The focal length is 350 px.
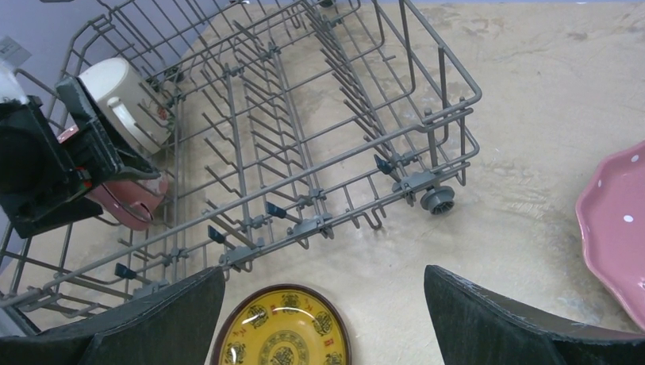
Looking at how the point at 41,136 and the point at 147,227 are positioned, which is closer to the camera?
the point at 41,136

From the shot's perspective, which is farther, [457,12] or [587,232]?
[457,12]

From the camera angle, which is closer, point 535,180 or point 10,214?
point 10,214

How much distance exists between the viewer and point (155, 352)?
0.09 meters

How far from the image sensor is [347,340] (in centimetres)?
32.2

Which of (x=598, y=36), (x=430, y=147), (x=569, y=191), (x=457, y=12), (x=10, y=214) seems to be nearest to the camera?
(x=430, y=147)

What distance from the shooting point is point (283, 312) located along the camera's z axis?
370 millimetres

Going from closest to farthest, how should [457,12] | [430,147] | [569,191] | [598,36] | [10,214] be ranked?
[430,147], [10,214], [569,191], [598,36], [457,12]

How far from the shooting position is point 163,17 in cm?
67.8

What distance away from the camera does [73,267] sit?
51.7cm

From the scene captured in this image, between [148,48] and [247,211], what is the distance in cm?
45.8

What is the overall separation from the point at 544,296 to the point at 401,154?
213 mm

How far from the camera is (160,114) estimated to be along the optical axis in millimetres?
545

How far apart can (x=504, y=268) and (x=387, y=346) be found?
0.443 feet

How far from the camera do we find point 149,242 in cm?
31.1

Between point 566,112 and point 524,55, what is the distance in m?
0.11

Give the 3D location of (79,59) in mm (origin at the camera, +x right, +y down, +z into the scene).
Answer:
(-413, -208, 586)

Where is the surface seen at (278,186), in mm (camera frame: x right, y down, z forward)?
(-36, 4, 280)

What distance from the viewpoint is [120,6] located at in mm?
586

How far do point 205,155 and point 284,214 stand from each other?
0.805ft

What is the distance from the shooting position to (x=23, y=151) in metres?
0.28

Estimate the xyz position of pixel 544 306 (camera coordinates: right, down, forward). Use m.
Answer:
(0.198, 0.111, 0.301)

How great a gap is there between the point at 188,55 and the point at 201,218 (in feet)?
1.81
